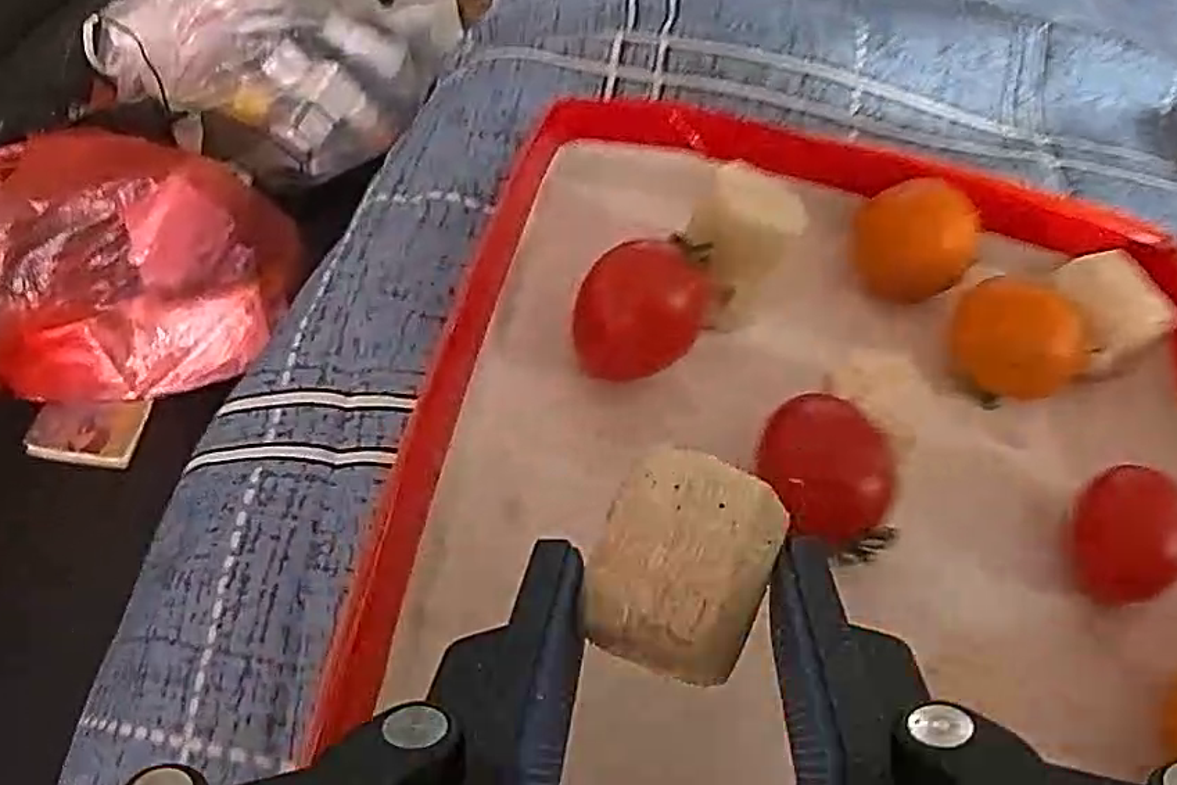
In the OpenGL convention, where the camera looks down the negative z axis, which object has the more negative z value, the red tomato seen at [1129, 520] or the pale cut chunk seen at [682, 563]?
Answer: The red tomato
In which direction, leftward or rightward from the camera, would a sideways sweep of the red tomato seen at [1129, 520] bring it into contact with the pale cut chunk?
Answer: Leftward
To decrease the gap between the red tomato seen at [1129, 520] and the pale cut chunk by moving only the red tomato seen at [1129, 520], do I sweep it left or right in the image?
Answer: Left
